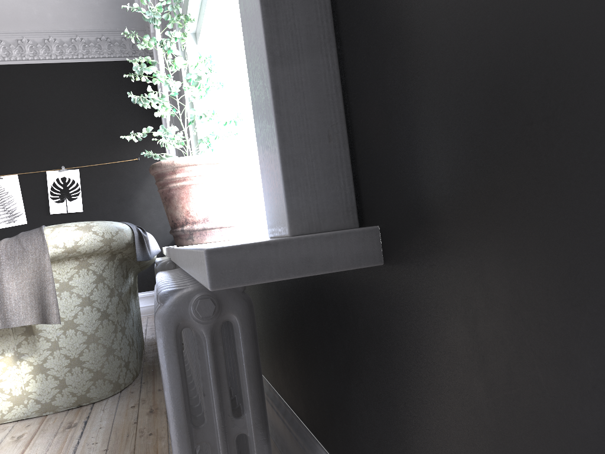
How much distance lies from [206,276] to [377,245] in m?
0.29

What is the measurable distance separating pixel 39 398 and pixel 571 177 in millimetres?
3382

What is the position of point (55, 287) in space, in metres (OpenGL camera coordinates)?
(-1.41, -0.28, -2.99)

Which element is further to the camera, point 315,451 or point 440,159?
point 315,451

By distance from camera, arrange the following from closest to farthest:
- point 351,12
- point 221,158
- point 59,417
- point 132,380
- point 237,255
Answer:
point 237,255, point 351,12, point 221,158, point 59,417, point 132,380

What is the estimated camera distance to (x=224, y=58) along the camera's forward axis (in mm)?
2594

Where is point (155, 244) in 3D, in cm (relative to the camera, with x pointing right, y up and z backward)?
(-109, -5, -388)

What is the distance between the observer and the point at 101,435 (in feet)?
8.79

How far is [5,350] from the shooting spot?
10.1 feet

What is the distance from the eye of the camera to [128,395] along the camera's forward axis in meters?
3.36

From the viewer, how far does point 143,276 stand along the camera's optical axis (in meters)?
7.23

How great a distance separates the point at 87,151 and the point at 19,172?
0.89 meters

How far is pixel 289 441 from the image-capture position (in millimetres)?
1743

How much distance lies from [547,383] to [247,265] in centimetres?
46

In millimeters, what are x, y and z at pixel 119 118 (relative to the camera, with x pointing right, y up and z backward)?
(-2507, 1630, -7183)

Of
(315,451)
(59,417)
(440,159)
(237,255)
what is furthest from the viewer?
(59,417)

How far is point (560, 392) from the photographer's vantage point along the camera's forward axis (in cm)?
52

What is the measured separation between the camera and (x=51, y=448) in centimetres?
258

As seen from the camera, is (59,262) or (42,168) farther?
(42,168)

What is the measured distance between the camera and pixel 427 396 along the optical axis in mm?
800

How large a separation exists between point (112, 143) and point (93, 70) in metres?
1.02

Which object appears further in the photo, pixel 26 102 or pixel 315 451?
pixel 26 102

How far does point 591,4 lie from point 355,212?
0.57 m
